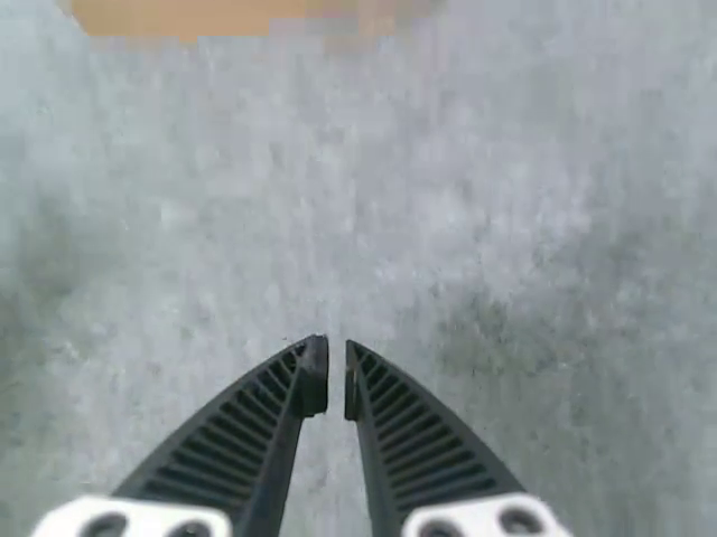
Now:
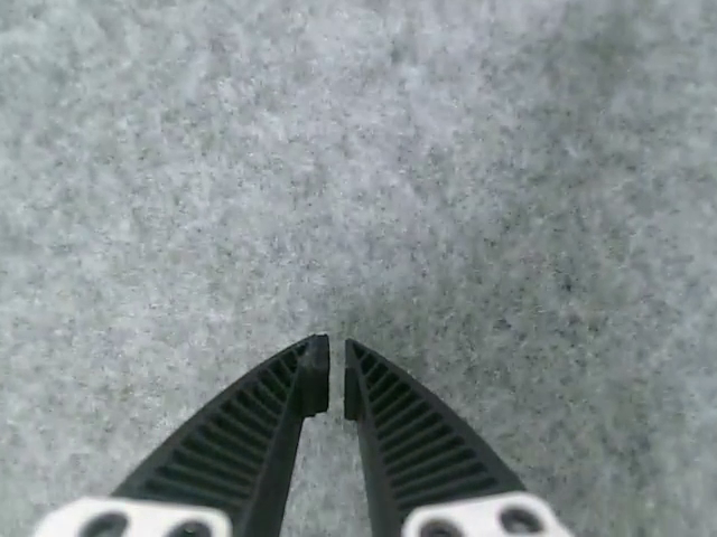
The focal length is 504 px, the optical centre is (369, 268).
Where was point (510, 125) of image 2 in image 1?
[549, 296]
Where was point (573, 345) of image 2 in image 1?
[581, 457]
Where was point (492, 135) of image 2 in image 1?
[536, 300]
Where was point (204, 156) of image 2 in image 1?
[341, 283]
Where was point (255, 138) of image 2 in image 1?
[376, 276]
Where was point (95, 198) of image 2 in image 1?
[264, 299]
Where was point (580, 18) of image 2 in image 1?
[603, 233]
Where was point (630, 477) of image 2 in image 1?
out of view
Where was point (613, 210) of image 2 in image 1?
[617, 365]
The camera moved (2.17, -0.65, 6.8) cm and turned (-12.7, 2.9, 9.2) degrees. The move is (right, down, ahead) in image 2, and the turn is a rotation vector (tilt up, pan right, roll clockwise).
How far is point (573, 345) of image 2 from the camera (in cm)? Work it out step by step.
Same point in image 1: (581, 457)
Lens distortion: small
Corrected for the turn = (581, 457) rotated by (12.7, -2.9, -9.2) degrees = (559, 304)
Shift in y = 304 − 345 = -41 px
Pixels from centre = 304 − 268 = 36 px
Depth = (focal length × move down − pixels from centre × move ahead) ÷ shift = (504 × (-0.65) − 36 × 6.8) ÷ (-41) = (-327.6 − 244.8) ÷ (-41) = -572.4 ÷ (-41) = 14.0 cm
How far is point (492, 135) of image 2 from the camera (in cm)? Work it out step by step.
Same point in image 1: (536, 300)
Lens distortion: small
Corrected for the turn = (536, 300) rotated by (12.7, -2.9, -9.2) degrees = (505, 163)
Shift in y = 163 − 135 = 28 px
Pixels from centre = 163 − 268 = -105 px
Depth = (focal length × move down − pixels from centre × move ahead) ÷ shift = (504 × (-0.65) − (-105) × 6.8) ÷ 28 = (-327.6 − (-714)) ÷ 28 = 386.4 ÷ 28 = 13.8 cm
